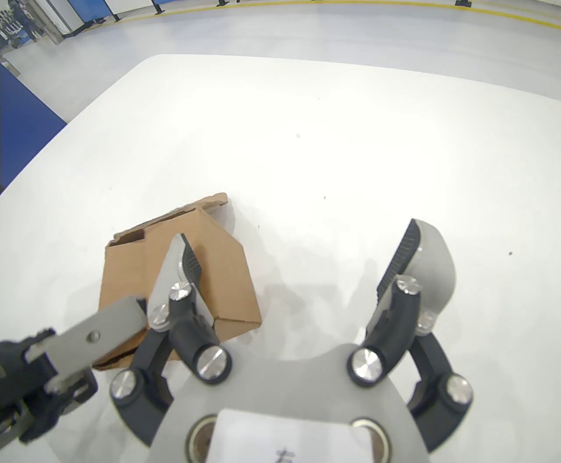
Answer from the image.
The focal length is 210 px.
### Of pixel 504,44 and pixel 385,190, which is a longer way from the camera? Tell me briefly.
Pixel 504,44, I'd say.

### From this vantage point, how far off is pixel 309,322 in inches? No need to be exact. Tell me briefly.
Approximately 7 inches.

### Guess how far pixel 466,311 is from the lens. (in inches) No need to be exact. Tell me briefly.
Roughly 6 inches from the viewpoint.

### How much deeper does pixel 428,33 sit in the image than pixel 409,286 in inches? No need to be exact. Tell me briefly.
I'd say 56 inches.

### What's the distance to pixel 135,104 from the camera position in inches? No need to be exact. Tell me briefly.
Its depth is about 16 inches.

